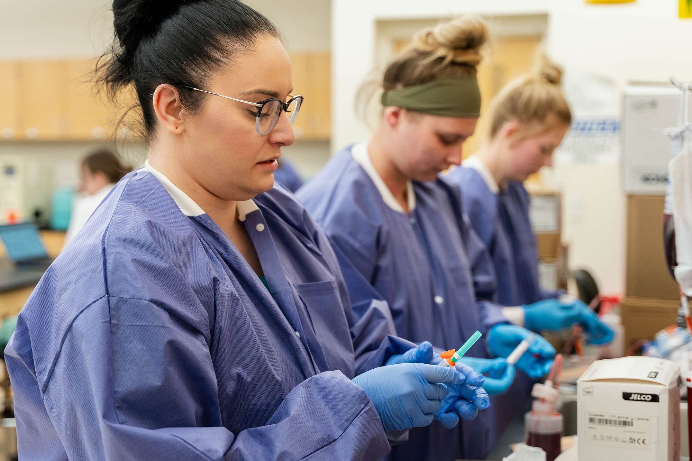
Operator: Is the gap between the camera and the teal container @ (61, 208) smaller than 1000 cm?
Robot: Yes.
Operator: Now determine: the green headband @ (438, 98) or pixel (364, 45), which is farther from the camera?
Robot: Pixel (364, 45).
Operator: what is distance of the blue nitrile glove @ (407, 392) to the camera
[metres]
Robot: The camera is 1.228 m from the blue nitrile glove @ (407, 392).
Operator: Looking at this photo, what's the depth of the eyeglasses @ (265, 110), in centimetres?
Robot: The camera is 122.3 cm from the eyeglasses @ (265, 110).
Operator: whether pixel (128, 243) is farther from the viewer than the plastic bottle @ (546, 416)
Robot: No.
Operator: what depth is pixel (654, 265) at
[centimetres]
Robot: Pixel (654, 265) sits about 194.0 cm away.
